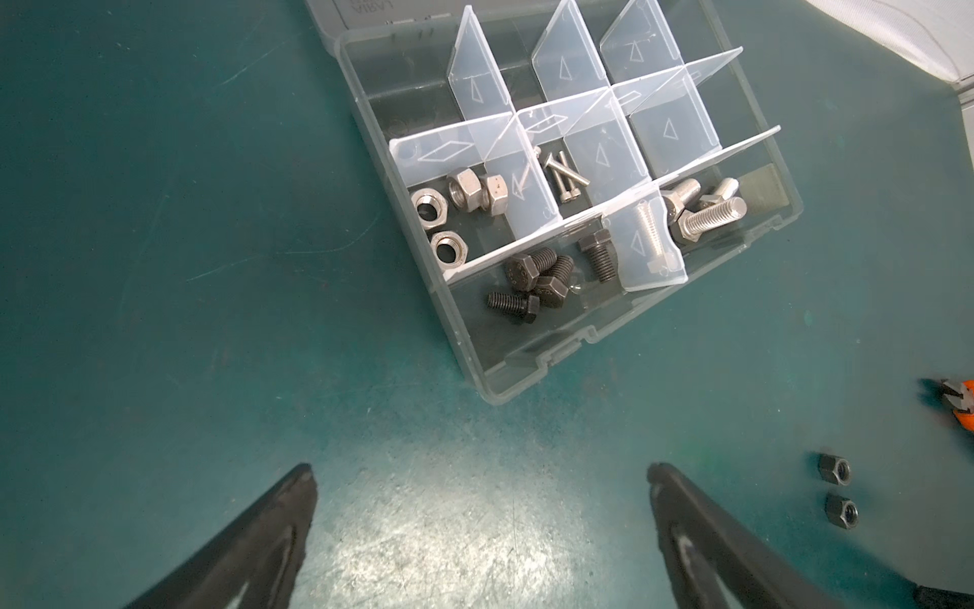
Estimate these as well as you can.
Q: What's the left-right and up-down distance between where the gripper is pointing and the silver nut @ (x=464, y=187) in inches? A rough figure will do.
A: 0 inches to the left and 2 inches up, then it's aligned.
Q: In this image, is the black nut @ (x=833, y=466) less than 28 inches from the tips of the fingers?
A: yes
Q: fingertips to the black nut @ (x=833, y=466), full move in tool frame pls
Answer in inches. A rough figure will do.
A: Using the gripper's own axes, the move from the fingertips to the black nut @ (x=833, y=466) is 12 inches to the right, 6 inches down and 5 inches forward.
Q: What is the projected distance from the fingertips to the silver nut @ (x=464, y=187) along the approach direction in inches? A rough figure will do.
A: Close to 6 inches.
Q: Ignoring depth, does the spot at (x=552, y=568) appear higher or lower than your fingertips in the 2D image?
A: The spot at (x=552, y=568) is lower in the 2D image.
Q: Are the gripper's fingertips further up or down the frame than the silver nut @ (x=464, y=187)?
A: In the frame, the gripper's fingertips appear further down.
